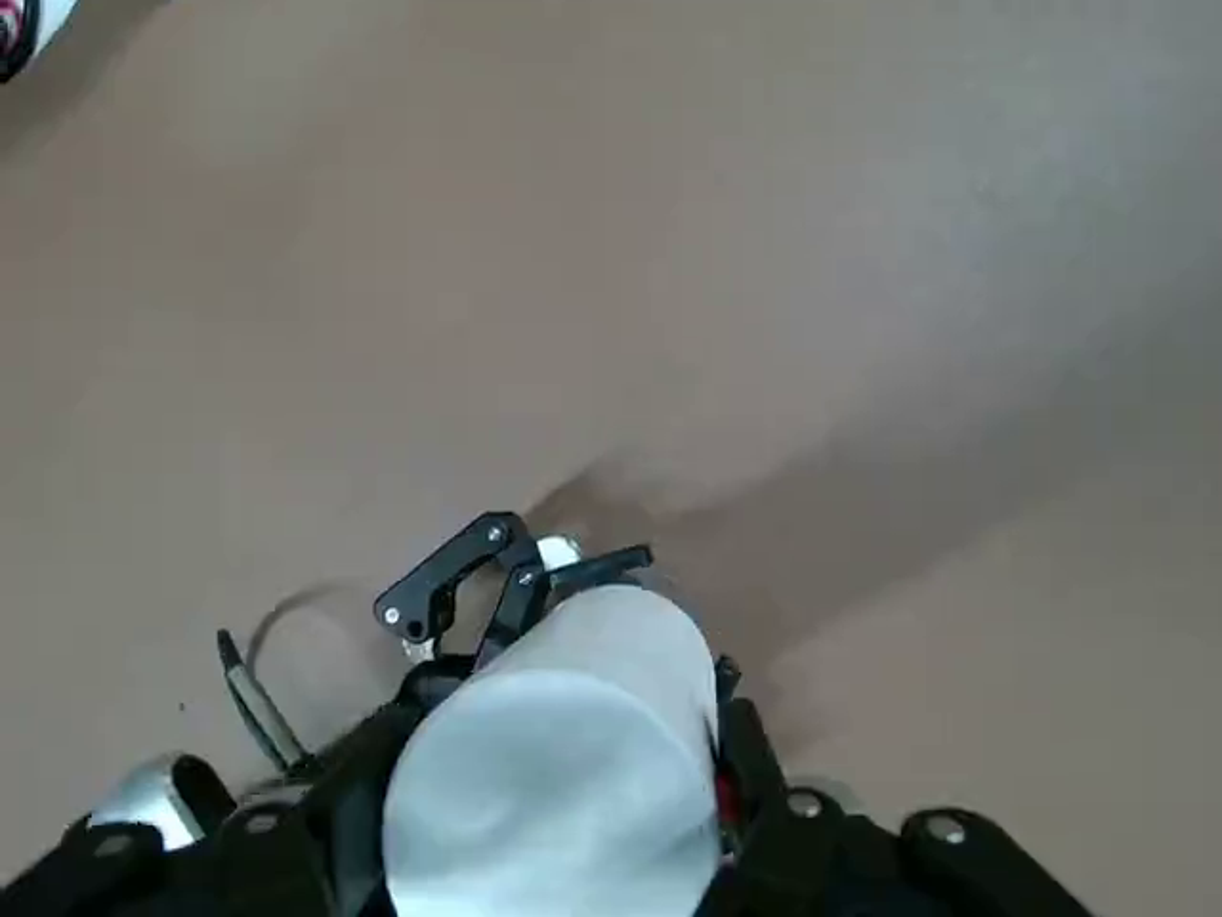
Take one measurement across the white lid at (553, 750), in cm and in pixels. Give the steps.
Physical size ~ 5.0 cm
Endpoints: (403, 750), (713, 750)
Apparent size = 713 - 403 = 310 px
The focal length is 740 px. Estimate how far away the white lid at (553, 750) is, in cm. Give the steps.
Distance = focal length * physical size / apparent size = 740 * 5.0 / 310 = 11.9 cm
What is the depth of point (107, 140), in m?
0.339
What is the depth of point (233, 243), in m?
0.328
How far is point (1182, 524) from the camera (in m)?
0.269
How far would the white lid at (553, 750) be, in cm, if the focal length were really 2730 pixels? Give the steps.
Distance = focal length * physical size / apparent size = 2730 * 5.0 / 310 = 44.0 cm
